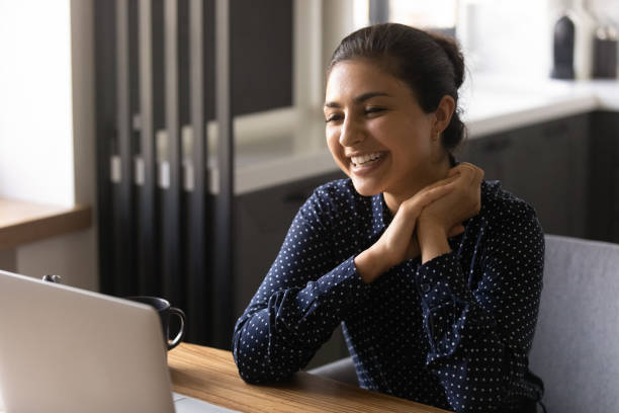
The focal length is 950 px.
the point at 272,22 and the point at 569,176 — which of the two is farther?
the point at 569,176

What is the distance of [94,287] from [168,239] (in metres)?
0.30

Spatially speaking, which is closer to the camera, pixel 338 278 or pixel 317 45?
pixel 338 278

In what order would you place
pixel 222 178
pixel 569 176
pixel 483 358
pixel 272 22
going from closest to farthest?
1. pixel 483 358
2. pixel 222 178
3. pixel 272 22
4. pixel 569 176

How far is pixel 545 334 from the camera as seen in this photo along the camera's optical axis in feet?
5.58

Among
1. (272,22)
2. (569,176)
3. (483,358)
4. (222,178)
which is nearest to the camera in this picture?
(483,358)

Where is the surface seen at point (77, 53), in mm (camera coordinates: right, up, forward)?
(-574, 379, 2342)

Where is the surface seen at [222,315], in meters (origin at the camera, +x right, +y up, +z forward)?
(-0.21, -0.27, 2.32)

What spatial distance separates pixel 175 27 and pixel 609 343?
4.01 ft

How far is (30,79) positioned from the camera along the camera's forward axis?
7.88ft

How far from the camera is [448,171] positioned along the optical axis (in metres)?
1.56

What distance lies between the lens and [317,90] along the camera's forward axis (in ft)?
10.5

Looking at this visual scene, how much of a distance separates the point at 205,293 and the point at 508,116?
1.41m

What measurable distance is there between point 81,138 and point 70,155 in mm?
52

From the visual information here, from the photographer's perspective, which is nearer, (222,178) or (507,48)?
(222,178)

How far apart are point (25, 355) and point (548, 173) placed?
2.90 m

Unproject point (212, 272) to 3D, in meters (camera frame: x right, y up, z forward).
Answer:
(-0.24, -0.16, 2.33)

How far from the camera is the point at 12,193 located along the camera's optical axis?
8.25 feet

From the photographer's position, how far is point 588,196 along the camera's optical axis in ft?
13.2

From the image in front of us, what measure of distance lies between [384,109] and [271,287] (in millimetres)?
344

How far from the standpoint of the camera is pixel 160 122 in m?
2.40

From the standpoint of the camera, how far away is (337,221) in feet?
5.16

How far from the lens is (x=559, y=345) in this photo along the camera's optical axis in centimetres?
168
